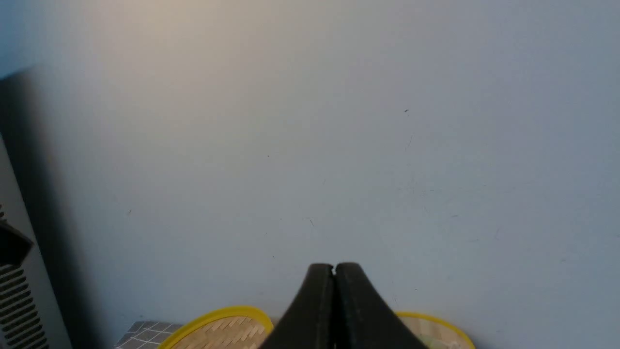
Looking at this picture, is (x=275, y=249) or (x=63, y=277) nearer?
(x=275, y=249)

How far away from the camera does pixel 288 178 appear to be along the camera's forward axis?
0.713 m

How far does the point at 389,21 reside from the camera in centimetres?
57.6

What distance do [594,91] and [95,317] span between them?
3.623 ft

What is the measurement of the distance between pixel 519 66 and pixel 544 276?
0.277 meters

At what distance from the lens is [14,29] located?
35.18 inches

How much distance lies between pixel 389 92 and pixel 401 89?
0.059 ft

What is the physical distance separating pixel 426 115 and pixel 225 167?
1.171 feet

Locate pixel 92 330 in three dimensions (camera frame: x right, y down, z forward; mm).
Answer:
(-558, 364, 1086)

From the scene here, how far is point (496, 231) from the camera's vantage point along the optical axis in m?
0.598

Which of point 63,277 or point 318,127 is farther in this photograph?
point 63,277

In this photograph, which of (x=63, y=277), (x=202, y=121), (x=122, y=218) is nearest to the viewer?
(x=202, y=121)

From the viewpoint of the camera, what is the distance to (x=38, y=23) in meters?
0.856

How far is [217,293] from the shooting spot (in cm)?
86.3

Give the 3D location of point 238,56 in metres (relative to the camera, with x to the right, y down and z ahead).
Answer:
(-0.126, -0.196, 0.688)

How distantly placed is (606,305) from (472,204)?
8.23 inches

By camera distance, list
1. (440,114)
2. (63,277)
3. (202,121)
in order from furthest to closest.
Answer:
1. (63,277)
2. (202,121)
3. (440,114)

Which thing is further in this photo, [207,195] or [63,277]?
[63,277]

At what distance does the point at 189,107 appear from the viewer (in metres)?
0.757

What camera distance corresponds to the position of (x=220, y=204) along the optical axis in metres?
0.792

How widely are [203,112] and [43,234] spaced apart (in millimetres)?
608

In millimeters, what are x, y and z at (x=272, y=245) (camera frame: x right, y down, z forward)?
(-81, 109, 768)

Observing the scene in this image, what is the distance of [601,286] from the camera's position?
562mm
